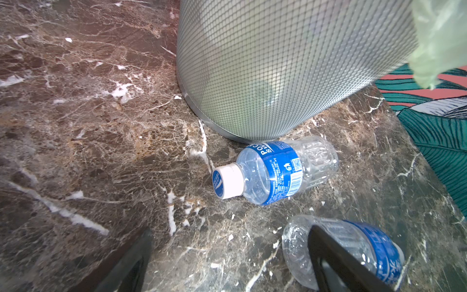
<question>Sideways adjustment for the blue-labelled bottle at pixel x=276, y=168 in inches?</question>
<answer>Right 1.9 inches.</answer>
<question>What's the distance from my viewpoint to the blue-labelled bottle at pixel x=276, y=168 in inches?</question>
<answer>~6.4 inches.</answer>
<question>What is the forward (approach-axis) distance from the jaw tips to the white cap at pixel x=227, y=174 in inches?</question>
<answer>~2.6 inches.</answer>
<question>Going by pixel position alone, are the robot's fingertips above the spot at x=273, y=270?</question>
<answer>Yes.</answer>
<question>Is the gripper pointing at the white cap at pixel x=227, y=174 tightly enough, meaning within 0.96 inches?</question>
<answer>Yes.</answer>
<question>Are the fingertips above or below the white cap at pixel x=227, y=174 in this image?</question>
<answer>Below.</answer>
